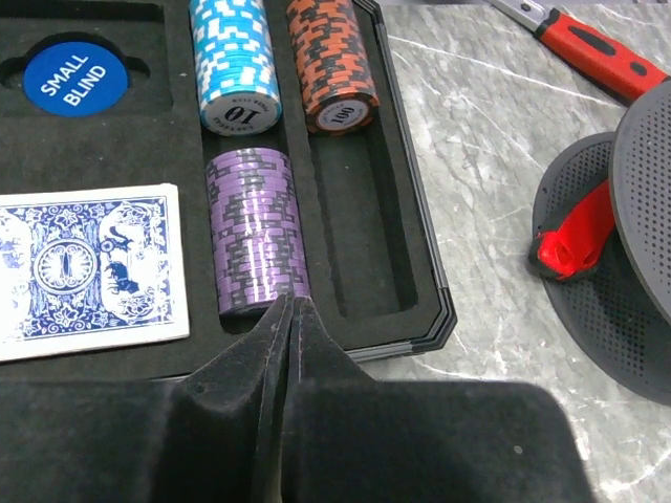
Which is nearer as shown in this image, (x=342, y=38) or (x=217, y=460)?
(x=217, y=460)

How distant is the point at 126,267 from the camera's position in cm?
17.8

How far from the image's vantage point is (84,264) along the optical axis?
17.4 centimetres

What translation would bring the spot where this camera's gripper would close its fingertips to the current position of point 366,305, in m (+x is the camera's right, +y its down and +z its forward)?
(0.029, 0.009, 0.082)

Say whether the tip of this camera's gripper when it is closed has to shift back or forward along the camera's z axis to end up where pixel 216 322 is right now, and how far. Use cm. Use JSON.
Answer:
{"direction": "forward", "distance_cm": 3.7}

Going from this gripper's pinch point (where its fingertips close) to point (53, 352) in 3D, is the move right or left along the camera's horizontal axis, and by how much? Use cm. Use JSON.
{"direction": "left", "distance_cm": 9.1}

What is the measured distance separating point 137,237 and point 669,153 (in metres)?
0.29

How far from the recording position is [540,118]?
13.50 inches

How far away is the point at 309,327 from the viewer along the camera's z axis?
0.11m

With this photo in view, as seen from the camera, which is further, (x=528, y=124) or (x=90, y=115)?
(x=528, y=124)

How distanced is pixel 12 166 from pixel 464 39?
313 millimetres

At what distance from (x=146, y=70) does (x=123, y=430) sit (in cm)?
24.3

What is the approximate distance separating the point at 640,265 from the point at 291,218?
17.8 cm

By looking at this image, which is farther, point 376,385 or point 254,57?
point 254,57

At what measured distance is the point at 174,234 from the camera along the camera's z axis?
187mm

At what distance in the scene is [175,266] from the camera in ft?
0.60

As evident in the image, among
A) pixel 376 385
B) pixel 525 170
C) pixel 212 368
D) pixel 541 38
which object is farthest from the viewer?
pixel 541 38

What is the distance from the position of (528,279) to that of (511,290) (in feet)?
0.05

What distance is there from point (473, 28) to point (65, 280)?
33.5cm

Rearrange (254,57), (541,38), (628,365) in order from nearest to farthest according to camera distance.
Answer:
1. (254,57)
2. (628,365)
3. (541,38)

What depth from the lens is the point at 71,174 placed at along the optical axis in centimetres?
18.8

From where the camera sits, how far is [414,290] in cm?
21.9

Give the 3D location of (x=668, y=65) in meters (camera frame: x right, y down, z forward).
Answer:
(0.284, -0.159, 0.400)

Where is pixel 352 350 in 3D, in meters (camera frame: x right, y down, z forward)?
(0.007, 0.044, 0.201)

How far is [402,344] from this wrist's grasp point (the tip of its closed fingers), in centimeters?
7.7

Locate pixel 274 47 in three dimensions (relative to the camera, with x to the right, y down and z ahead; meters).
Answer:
(-0.033, -0.108, 0.238)

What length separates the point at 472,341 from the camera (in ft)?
0.90
